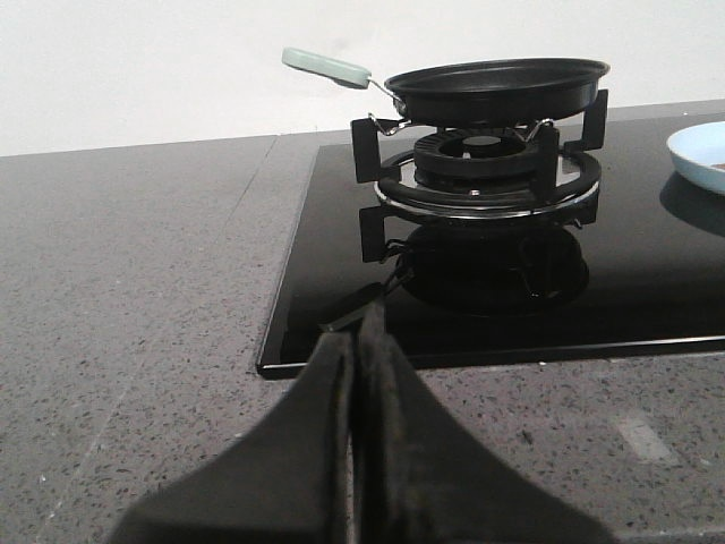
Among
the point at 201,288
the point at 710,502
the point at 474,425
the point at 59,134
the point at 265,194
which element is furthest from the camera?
the point at 59,134

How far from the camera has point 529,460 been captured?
19.5 centimetres

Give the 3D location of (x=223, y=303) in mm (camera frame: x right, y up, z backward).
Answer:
(-80, -32, -319)

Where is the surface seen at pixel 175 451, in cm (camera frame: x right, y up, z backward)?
(-7.2, -7.8, -21.3)

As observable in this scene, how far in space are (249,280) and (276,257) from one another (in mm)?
34

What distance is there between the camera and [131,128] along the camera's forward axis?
0.71 meters

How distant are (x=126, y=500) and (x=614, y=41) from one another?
703 millimetres

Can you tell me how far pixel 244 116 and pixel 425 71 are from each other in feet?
0.99

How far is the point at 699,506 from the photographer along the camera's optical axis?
0.17 m

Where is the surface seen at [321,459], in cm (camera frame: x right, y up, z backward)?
(-0.5, -2.6, -6.9)

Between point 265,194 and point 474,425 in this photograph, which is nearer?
point 474,425

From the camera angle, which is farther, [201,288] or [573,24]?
[573,24]

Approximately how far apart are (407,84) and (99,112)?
438 mm

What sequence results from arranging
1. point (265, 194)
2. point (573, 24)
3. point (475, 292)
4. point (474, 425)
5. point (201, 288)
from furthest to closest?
point (573, 24) > point (265, 194) > point (201, 288) > point (475, 292) > point (474, 425)

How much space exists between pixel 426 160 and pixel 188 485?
0.39 meters

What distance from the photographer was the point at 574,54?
0.68m

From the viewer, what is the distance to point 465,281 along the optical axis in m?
0.31

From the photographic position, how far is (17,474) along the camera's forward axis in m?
0.21

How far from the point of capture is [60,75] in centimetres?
68.7

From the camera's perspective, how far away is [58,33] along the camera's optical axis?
0.67 metres

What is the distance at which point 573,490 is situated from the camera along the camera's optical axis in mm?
182

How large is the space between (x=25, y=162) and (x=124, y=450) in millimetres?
597
